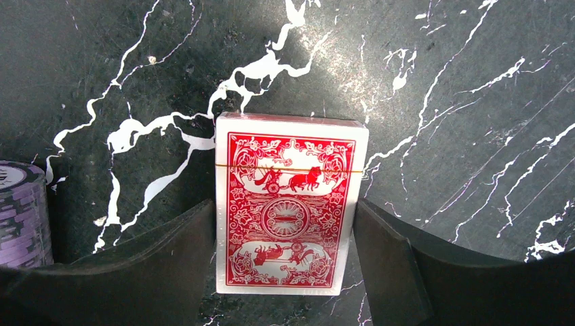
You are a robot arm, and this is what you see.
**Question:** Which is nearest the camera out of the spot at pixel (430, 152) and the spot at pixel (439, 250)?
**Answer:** the spot at pixel (439, 250)

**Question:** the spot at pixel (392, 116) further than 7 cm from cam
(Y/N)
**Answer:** Y

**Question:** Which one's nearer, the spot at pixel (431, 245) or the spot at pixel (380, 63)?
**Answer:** the spot at pixel (431, 245)

